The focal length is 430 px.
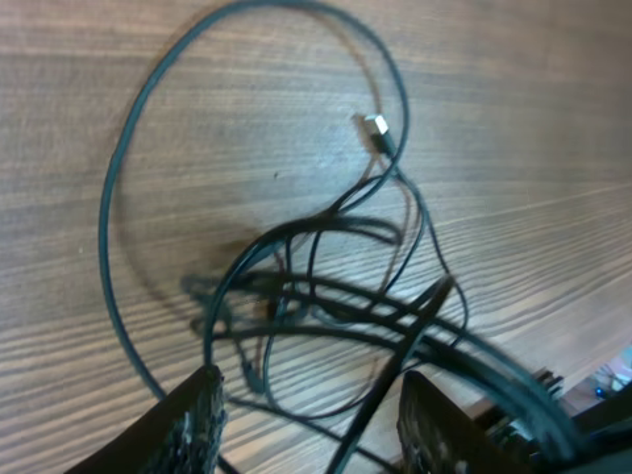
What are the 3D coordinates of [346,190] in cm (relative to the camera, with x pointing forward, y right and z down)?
(29.3, 2.1, -3.2)

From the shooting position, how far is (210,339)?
25.7 cm

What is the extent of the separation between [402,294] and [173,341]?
0.602ft

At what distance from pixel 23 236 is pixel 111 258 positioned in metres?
0.039

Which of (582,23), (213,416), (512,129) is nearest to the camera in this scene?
(213,416)

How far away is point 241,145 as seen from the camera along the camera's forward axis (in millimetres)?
244

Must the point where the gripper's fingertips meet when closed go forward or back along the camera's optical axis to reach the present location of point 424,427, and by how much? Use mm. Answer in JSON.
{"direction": "back", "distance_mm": 20}

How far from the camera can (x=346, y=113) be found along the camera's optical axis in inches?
11.04

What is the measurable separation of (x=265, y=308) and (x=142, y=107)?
0.138 meters

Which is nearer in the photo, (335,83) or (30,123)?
(30,123)

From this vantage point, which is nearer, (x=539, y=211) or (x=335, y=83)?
(x=335, y=83)

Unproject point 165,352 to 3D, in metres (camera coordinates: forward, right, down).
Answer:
(0.243, -0.086, 0.066)

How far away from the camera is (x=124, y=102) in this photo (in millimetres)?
205

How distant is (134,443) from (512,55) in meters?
0.409

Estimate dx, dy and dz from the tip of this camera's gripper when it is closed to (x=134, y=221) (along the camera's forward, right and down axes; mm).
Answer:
(124, -92, -42)

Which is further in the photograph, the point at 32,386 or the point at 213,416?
the point at 32,386

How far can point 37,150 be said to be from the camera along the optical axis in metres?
0.190

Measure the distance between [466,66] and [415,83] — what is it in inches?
2.34

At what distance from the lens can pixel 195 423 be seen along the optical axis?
0.243ft

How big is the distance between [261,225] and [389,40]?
154 mm

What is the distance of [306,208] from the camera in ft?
0.908

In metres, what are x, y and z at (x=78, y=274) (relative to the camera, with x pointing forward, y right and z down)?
(0.209, -0.117, 0.018)

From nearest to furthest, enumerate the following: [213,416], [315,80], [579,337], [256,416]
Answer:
[213,416]
[315,80]
[256,416]
[579,337]

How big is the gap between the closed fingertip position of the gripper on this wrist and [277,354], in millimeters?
200

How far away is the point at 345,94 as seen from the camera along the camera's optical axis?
277 millimetres

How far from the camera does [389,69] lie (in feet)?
0.962

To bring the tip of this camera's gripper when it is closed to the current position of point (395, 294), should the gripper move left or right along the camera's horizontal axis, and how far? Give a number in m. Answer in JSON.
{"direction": "right", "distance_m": 0.064}
